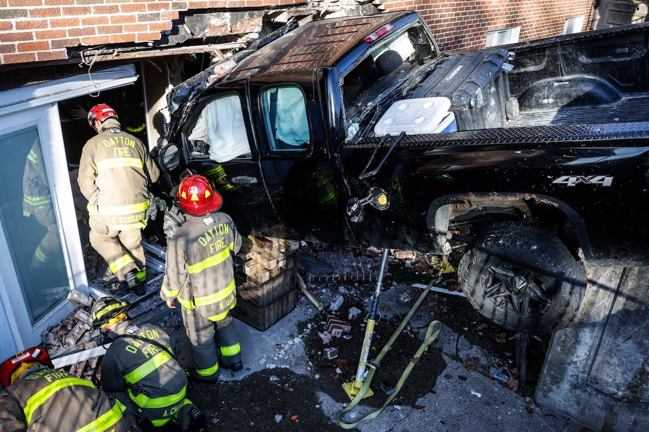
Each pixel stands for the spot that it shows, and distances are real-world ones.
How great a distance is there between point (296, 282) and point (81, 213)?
293 cm

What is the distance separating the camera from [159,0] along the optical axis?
4403 mm

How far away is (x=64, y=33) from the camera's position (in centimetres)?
388

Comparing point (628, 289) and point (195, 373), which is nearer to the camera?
point (628, 289)

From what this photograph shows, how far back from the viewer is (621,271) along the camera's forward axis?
3130 mm

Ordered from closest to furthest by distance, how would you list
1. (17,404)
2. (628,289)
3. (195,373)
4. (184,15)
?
(17,404) < (628,289) < (195,373) < (184,15)

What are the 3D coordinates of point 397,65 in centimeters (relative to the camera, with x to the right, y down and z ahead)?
(68, -140, 434)

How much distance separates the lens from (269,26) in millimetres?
5634

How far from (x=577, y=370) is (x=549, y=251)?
1034 millimetres

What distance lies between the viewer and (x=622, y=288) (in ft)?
10.3

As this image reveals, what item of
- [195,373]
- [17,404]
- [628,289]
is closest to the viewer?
[17,404]

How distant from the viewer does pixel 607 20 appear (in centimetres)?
1175

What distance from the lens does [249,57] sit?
451cm

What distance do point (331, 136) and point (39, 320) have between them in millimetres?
3086

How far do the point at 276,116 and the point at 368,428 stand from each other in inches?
96.7

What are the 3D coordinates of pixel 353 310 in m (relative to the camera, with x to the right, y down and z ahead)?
(0.28, 0.91, 4.58)

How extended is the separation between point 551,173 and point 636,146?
44 centimetres

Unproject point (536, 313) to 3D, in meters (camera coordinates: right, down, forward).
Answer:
(1.46, 0.67, 3.21)

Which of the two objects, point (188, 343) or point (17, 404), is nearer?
point (17, 404)

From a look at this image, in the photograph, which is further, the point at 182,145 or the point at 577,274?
the point at 182,145

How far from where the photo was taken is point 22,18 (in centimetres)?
360

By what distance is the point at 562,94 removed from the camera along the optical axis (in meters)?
4.52

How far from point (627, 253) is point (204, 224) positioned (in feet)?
9.33
